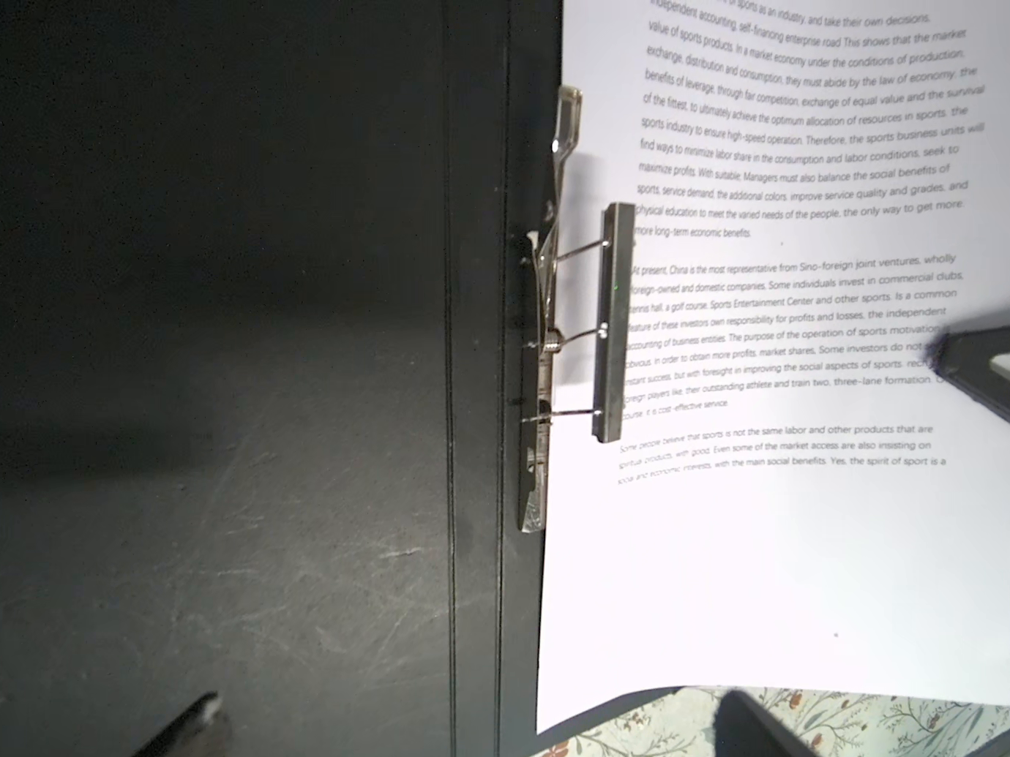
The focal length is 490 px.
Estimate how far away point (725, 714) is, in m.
0.091
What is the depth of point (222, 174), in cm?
12.3
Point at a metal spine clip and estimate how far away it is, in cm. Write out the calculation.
Pixel: (619, 217)
Edges: (535, 308), (628, 313)
Size in pixels = √((628 - 535)² + (313 - 308)²) = 93 px
True size ≈ 3.0 cm
Distance from the camera = focal length × true size / size in pixels = 490 × 3.0 / 93 = 15.8 cm
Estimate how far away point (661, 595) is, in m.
0.230
